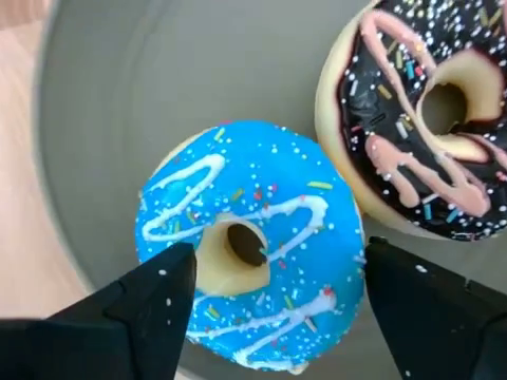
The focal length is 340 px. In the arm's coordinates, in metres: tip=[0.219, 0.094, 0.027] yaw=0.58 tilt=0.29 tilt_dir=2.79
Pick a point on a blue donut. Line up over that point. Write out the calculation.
Blue donut: pixel (247, 248)
Going straight down, the gripper lands at: (279, 249)
Offset right in the picture ≈ -0.012 m
Offset up in the picture ≈ -0.002 m
Picture right, in the arm's axes = (cos(yaw), sin(yaw)) = (cos(0.58), sin(0.58)) = (0.836, 0.548)
Picture up, in the arm's axes = (-sin(yaw), cos(yaw)) = (-0.548, 0.836)
Move = offset right × picture right + offset up × picture up = -0.012 × (0.836, 0.548) + (-0.002) × (-0.548, 0.836) = (-0.009, -0.008) m
Goal = tip + move = (0.219, 0.094) + (-0.009, -0.008) = (0.210, 0.086) m
Distance to move = √((-0.009)² + (-0.008)²) = 0.012 m
Already lined up (within 0.02 m)? 0.012 < 0.02, so yes
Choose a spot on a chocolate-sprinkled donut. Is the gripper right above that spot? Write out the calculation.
Chocolate-sprinkled donut: pixel (451, 110)
Going straight down, the gripper lands at: (279, 249)
Offset right in the picture ≈ 0.054 m
Offset up in the picture ≈ 0.046 m
Picture right, in the arm's axes = (cos(yaw), sin(yaw)) = (cos(0.58), sin(0.58)) = (0.836, 0.548)
Picture up, in the arm's axes = (-sin(yaw), cos(yaw)) = (-0.548, 0.836)
Move = offset right × picture right + offset up × picture up = 0.054 × (0.836, 0.548) + 0.046 × (-0.548, 0.836) = (0.020, 0.068) m
Goal = tip + move = (0.219, 0.094) + (0.020, 0.068) = (0.239, 0.162) m
Distance to move = √(0.020² + 0.068²) = 0.071 m
Lined up (within 0.02 m)? 0.071 ≥ 0.02, so no
